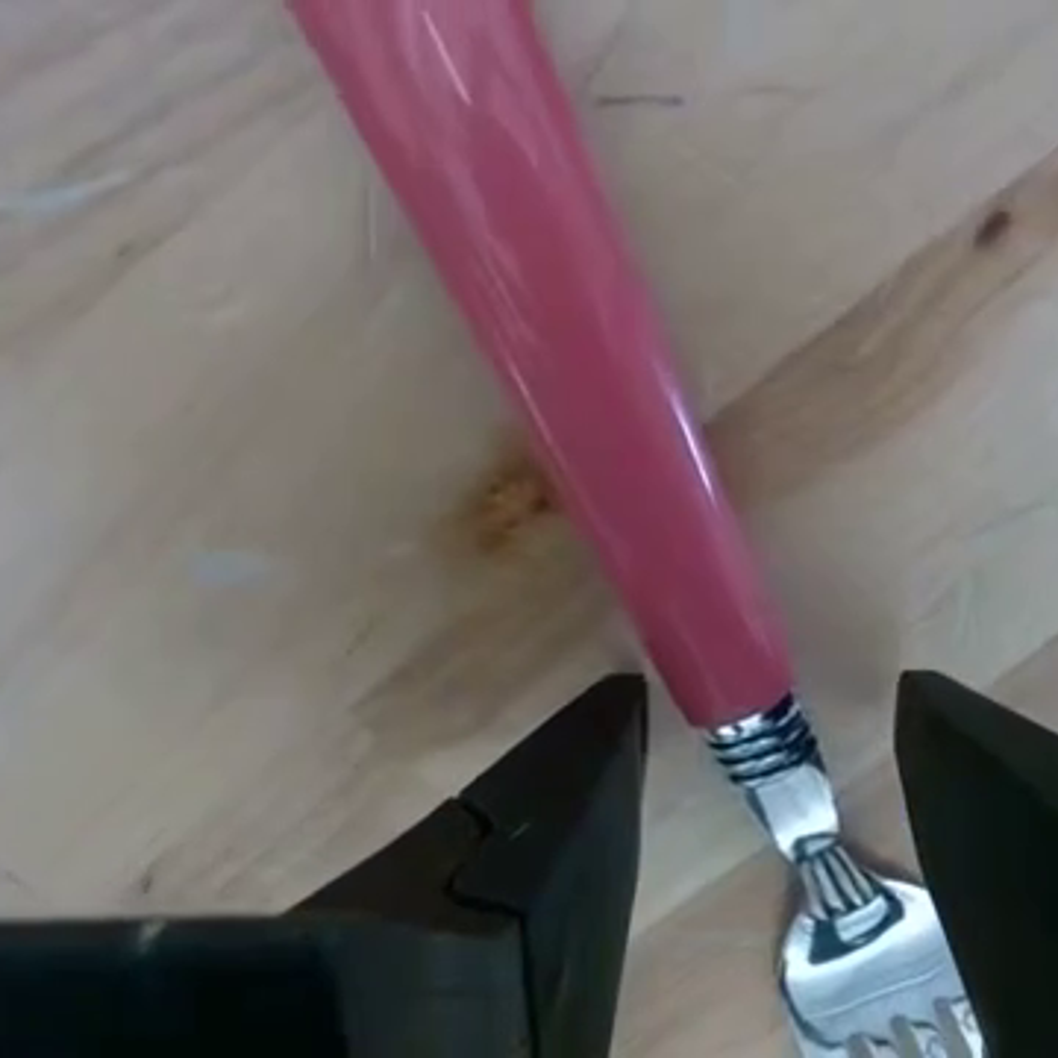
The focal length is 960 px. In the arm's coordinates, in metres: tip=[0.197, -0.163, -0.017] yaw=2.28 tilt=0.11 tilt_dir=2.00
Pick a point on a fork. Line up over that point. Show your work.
Fork: at (695, 559)
Going straight down, the gripper lands at: (760, 706)
Gap right in the image ~ -0.010 m
Gap up in the image ~ 0.024 m
Image right, in the arm's axes = (cos(yaw), sin(yaw)) = (cos(2.28), sin(2.28)) = (-0.651, 0.759)
Image up, in the arm's axes = (-sin(yaw), cos(yaw)) = (-0.759, -0.651)
Move = gap right * image right + gap up * image up = -0.010 * (-0.651, 0.759) + 0.024 * (-0.759, -0.651) = (-0.012, -0.023) m
Goal = tip + move = (0.197, -0.163) + (-0.012, -0.023) = (0.185, -0.186) m
Distance to move = sqrt((-0.012)**2 + (-0.023)**2) = 0.026 m
Already lined up (within 0.02 m)? 0.026 >= 0.02, so no
